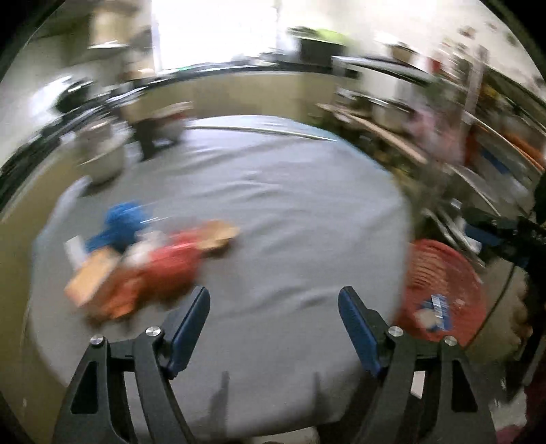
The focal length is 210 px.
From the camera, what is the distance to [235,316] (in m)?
0.216

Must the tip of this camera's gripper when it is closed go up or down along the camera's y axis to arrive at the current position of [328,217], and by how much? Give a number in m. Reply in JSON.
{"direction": "up", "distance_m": 0.062}

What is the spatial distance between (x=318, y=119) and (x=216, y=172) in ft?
4.721

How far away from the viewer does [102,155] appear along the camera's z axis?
13.93 inches

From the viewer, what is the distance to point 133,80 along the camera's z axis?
111.2cm

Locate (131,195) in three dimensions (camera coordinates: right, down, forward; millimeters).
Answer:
(-297, -84, 368)

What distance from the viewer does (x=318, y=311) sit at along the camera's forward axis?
0.722 ft

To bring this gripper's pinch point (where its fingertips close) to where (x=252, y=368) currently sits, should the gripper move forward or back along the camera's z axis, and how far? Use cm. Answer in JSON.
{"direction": "forward", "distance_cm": 4.7}

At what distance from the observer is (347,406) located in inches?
5.78

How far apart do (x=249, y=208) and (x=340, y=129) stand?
1221 millimetres

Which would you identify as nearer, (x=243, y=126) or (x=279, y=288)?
(x=279, y=288)

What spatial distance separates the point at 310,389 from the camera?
0.532 ft

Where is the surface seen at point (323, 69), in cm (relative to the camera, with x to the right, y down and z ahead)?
(42.3, -134.6, 128.7)

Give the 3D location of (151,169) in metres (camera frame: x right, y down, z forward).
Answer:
(-0.296, -0.161, 0.437)

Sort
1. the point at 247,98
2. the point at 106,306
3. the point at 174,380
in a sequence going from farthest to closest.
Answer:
1. the point at 247,98
2. the point at 106,306
3. the point at 174,380

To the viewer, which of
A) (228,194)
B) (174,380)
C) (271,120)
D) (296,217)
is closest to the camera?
(174,380)

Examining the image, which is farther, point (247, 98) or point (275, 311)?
point (247, 98)

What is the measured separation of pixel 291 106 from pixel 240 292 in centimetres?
161.8

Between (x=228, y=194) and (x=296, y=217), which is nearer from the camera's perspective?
(x=296, y=217)

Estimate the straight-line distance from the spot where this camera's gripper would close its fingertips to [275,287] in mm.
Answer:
115

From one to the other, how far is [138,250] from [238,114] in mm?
1500

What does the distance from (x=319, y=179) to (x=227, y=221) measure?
201 mm

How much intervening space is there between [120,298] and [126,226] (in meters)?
0.100

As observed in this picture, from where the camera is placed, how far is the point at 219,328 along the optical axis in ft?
0.676

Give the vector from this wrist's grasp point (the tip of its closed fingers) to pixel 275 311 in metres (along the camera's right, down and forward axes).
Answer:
(0.004, 0.050, 0.090)

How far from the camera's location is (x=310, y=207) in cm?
33.8

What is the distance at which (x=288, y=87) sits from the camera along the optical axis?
130.8 centimetres
